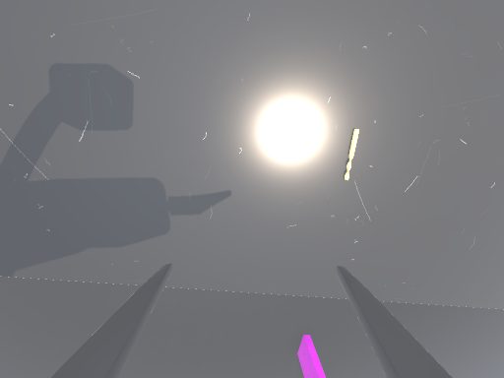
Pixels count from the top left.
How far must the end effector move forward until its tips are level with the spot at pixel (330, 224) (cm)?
15.6cm

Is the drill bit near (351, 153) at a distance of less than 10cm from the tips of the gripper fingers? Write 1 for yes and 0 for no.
0

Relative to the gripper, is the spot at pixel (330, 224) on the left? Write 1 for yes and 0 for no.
0

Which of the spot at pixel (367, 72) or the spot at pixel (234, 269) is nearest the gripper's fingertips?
The spot at pixel (234, 269)

